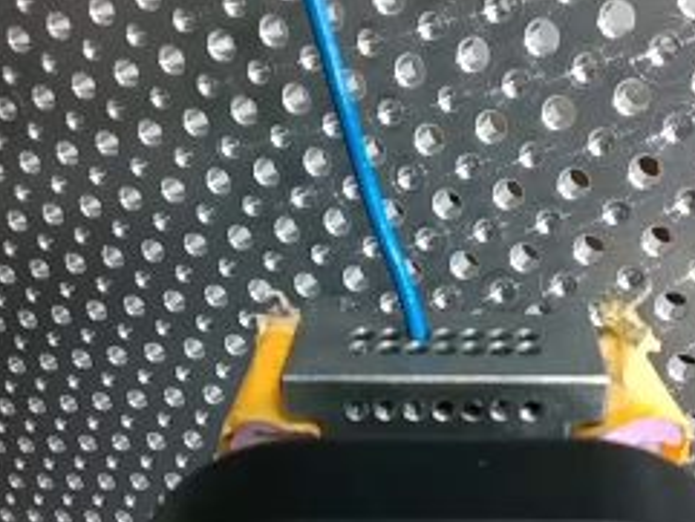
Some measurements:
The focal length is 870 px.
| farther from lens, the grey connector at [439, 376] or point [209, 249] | Point [209, 249] |
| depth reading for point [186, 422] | 357 mm |
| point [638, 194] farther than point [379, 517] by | 152 mm |
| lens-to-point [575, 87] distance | 228 mm |
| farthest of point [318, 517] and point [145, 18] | Point [145, 18] |
